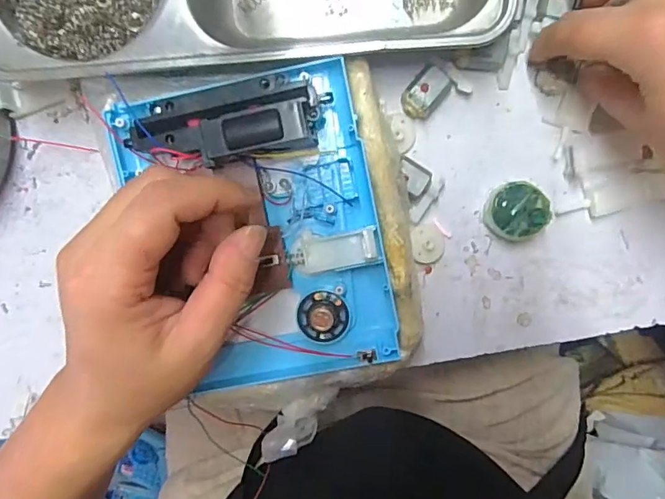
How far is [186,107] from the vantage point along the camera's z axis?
24.7 centimetres

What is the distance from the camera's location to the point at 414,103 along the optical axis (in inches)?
10.99

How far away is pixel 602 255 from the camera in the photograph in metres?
0.296

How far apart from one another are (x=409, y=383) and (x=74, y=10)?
1.063 feet

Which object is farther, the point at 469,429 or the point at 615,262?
the point at 469,429

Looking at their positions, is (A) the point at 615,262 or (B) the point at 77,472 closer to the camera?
(B) the point at 77,472

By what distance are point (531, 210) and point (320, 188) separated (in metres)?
0.120

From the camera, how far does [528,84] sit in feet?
0.944

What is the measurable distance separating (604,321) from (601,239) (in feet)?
0.165

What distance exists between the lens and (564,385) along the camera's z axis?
0.390 metres

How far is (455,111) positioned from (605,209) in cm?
10.5

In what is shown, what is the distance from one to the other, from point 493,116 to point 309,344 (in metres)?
0.172

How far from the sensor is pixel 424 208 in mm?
294

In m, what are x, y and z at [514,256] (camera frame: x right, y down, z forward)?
(0.111, 0.004, 0.299)

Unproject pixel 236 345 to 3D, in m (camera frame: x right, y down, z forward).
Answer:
(-0.055, 0.055, 0.284)

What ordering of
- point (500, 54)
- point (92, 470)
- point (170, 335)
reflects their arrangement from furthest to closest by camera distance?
point (500, 54), point (92, 470), point (170, 335)

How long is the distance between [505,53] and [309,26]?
11.2 cm

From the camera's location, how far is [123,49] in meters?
0.263

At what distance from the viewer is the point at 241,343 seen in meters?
0.284

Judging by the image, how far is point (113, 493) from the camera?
1.016m

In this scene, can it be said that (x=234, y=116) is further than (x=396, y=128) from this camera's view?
No

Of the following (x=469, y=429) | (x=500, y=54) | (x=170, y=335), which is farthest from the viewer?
(x=469, y=429)

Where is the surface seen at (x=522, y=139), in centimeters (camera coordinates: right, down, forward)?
(11.3, -6.5, 29.3)
